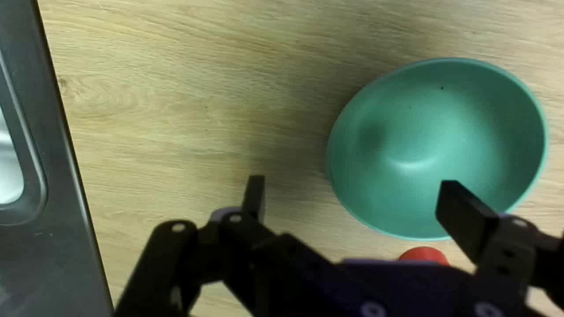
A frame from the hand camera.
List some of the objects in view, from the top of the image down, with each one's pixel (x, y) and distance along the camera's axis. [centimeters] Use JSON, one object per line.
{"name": "green bowl", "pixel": [417, 126], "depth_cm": 29.6}
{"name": "black sink", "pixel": [50, 263], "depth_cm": 49.2}

